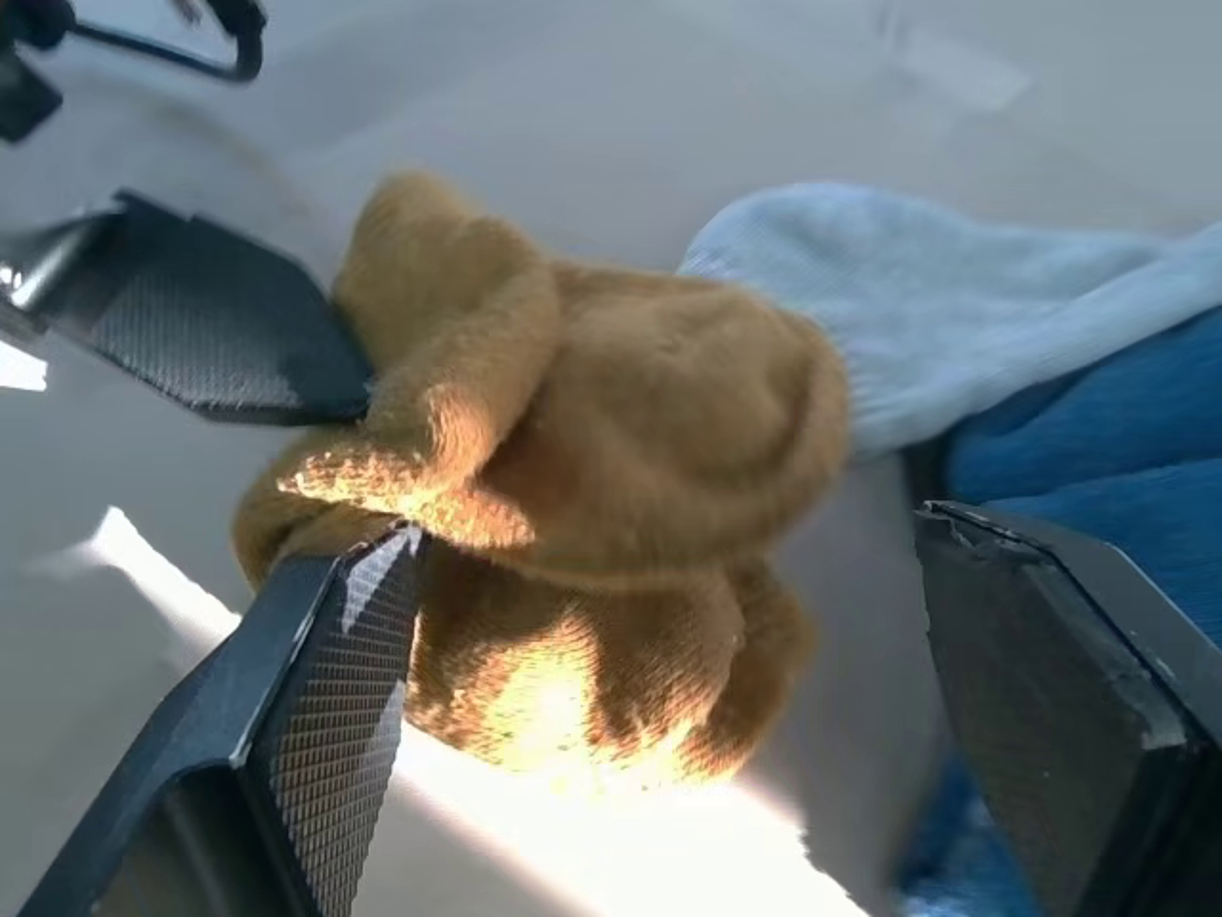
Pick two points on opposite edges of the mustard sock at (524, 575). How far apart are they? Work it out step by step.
Physical size ≈ 7.6 cm
Edges: (453, 746), (651, 272)
Apparent size = √((651 − 453)² + (746 − 272)²) = 514 px
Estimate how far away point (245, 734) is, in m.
0.058
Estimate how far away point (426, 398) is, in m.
0.089
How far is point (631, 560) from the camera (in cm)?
9.0
